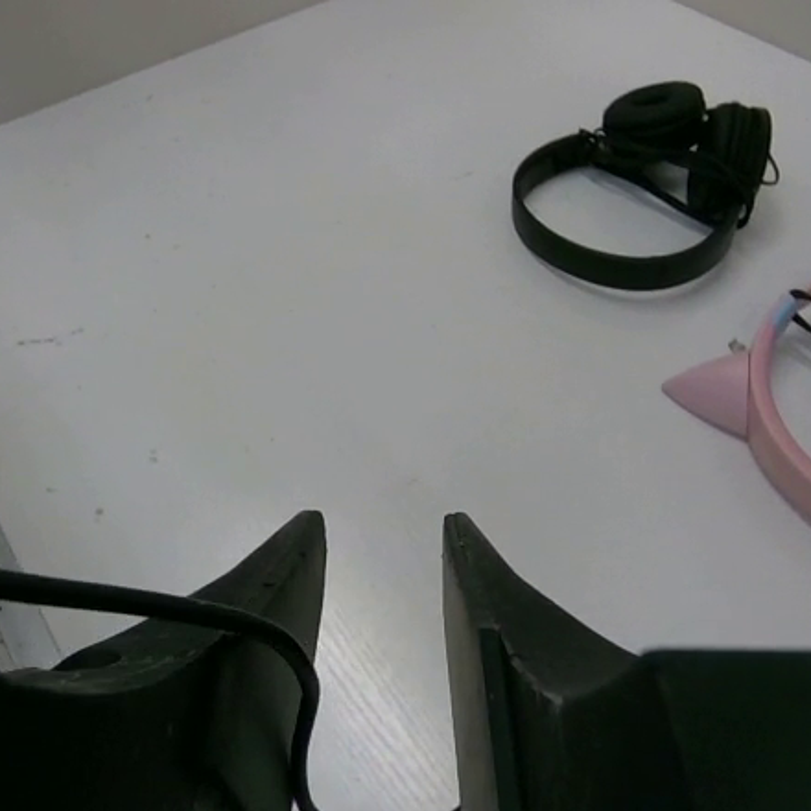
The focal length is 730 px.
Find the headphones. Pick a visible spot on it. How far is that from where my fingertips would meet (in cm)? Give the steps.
Where the fingertips would meet: at (380, 530), depth ≈ 14.9 cm
Headphones: at (660, 124), depth ≈ 47.4 cm
Ahead = object depth - fingertip depth = 47.4 - 14.9 = 32.5 cm
Right of the fingertips ≈ 17.2 cm
Down from the fingertips ≈ -22.5 cm
Total distance = √(ahead² + right² + down²) = √(32.5² + 17.2² + (-22.5)²) = 43.1 cm
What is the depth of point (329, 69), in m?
0.62
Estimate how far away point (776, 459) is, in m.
0.35
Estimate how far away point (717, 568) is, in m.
0.34
